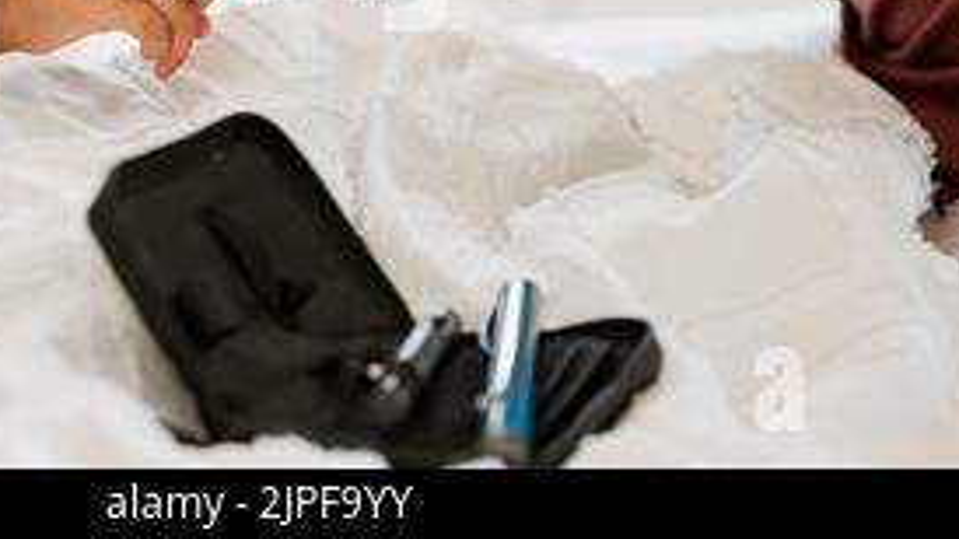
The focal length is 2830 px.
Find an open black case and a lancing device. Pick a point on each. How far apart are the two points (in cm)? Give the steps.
Open black case: at (323, 313), depth ≈ 108.0 cm
Lancing device: at (512, 372), depth ≈ 102.7 cm
Gap across the image ≈ 6.9 cm
Depth gap = 108.0 - 102.7 = 5.3 cm
Distance = √(gap across the image² + depth gap²) = √(6.9² + 5.3²) = 8.7 cm
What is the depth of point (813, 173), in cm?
116.7
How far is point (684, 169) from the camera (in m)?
1.248
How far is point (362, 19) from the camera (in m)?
1.319
